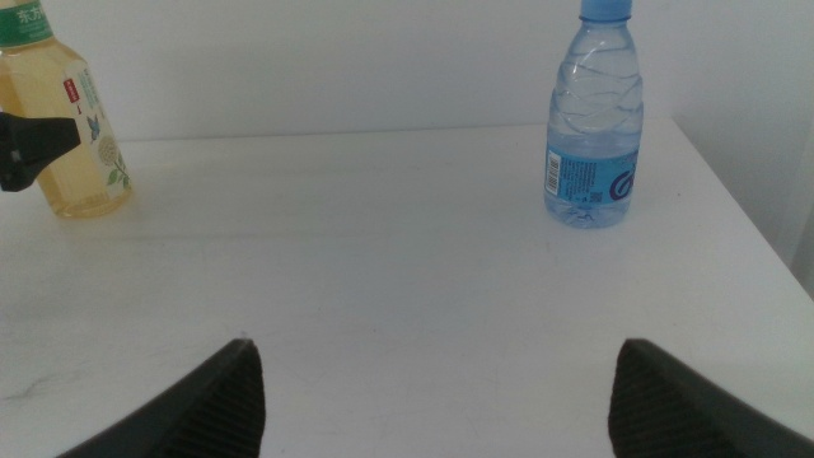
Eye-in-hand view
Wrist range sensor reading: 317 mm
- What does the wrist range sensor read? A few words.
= 317 mm
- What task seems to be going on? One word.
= Grasping
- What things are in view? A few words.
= Two bottles, white table, black gripper parts
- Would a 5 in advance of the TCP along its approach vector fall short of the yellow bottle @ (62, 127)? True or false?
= True.
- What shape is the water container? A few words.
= Cylindrical with a tapered top
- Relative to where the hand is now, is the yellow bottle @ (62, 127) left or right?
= left
